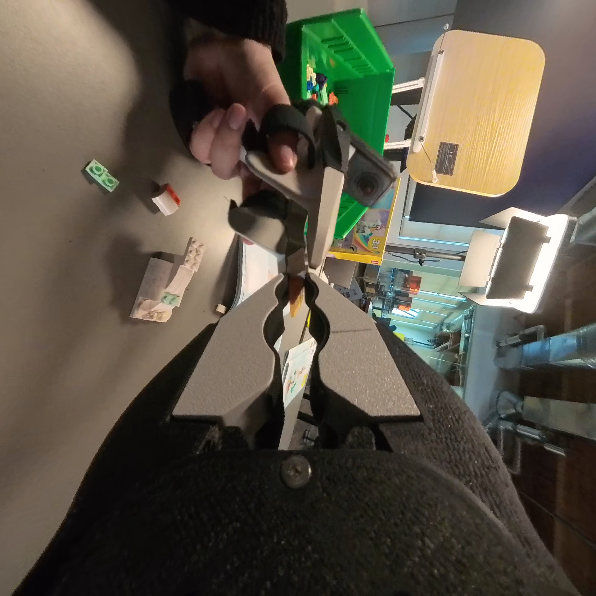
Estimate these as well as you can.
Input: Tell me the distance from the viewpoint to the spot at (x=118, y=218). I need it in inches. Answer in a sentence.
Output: From the lens, the spot at (x=118, y=218) is about 6.6 inches away.
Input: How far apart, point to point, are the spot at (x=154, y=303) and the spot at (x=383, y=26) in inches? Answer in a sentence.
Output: A string stretched from the spot at (x=154, y=303) to the spot at (x=383, y=26) would measure 129.5 inches.
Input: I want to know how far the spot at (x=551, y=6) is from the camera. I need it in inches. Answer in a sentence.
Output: From the viewpoint of this photo, the spot at (x=551, y=6) is 38.2 inches away.
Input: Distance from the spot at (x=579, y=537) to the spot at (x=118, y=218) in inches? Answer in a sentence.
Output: The distance of the spot at (x=118, y=218) from the spot at (x=579, y=537) is about 186.4 inches.
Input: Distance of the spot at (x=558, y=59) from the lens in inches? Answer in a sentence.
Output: The spot at (x=558, y=59) is at a depth of 42.9 inches.
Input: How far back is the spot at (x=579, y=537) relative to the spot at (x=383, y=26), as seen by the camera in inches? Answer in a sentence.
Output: The camera's distance to the spot at (x=579, y=537) is greater than its distance to the spot at (x=383, y=26) by 16.2 inches.
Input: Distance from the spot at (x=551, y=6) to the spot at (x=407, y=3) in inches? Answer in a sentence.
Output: The vector from the spot at (x=407, y=3) to the spot at (x=551, y=6) has a length of 66.6 inches.
